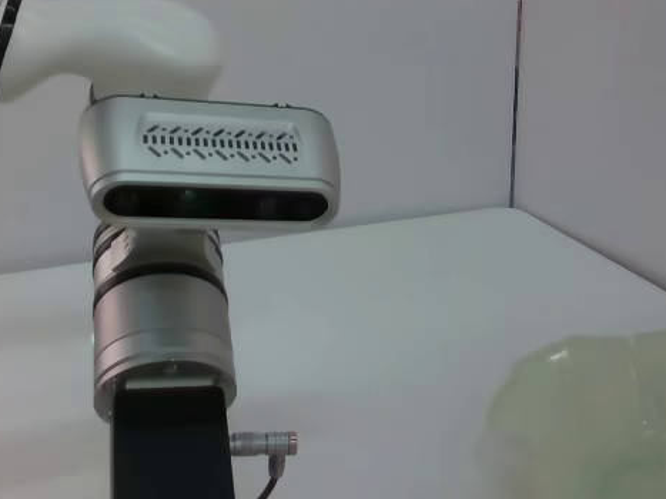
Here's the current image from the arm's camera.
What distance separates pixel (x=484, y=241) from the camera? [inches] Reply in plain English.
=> Looking through the camera, pixel (x=484, y=241) is about 34.4 inches away.
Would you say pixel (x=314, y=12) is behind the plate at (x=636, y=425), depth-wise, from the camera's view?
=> yes
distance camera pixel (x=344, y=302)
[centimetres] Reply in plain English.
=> The camera sees pixel (x=344, y=302) at a depth of 74.5 centimetres.
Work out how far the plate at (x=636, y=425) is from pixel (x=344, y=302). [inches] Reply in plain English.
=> Straight-line distance, the plate at (x=636, y=425) to pixel (x=344, y=302): 11.1 inches.
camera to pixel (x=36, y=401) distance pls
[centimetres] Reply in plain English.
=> The range from the camera to pixel (x=36, y=401) is 60.5 centimetres.
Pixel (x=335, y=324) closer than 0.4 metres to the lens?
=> no
